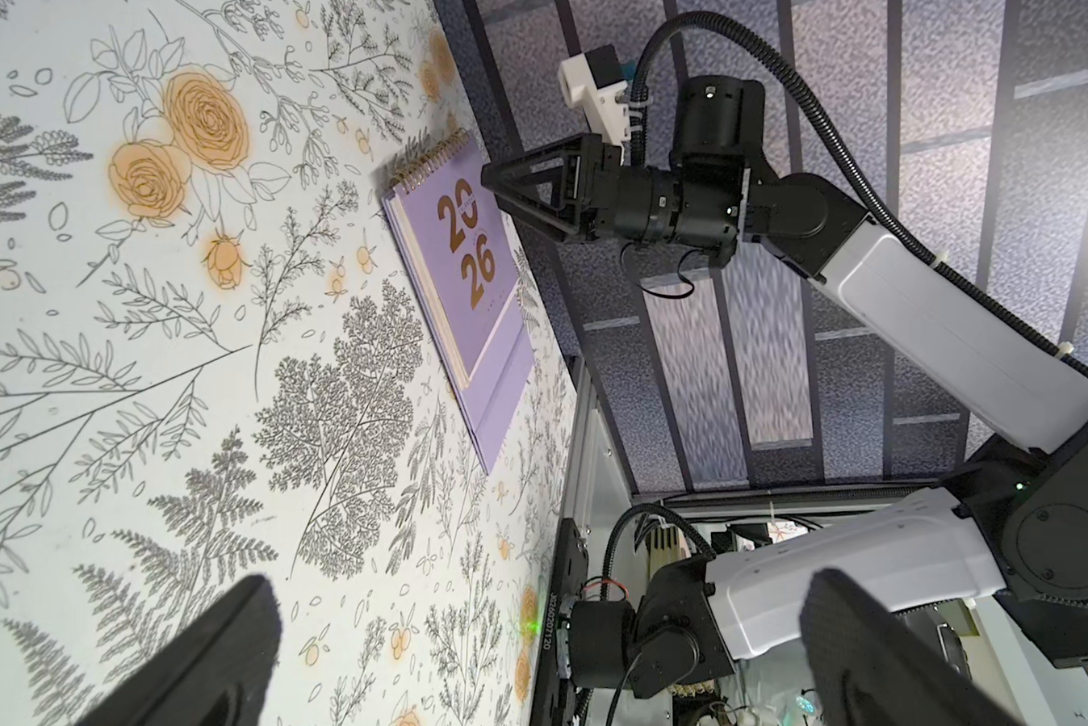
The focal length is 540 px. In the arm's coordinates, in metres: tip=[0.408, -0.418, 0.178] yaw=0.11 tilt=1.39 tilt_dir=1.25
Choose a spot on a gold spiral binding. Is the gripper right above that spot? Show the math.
Gold spiral binding: at (411, 176)
Spot straight below the gripper: (4, 636)
Offset right in the image: about 0.095 m
Offset up in the image: about 0.248 m
Image right, in the arm's axes = (cos(yaw), sin(yaw)) = (cos(0.11), sin(0.11)) = (0.994, 0.110)
Image up, in the arm's axes = (-sin(yaw), cos(yaw)) = (-0.110, 0.994)
Move = offset right * image right + offset up * image up = 0.095 * (0.994, 0.110) + 0.248 * (-0.110, 0.994) = (0.067, 0.257) m
Goal = tip + move = (0.408, -0.418) + (0.067, 0.257) = (0.475, -0.161) m
Length of the move = sqrt(0.067^2 + 0.257^2) = 0.266 m
Lined up (within 0.02 m)? 0.266 >= 0.02, so no
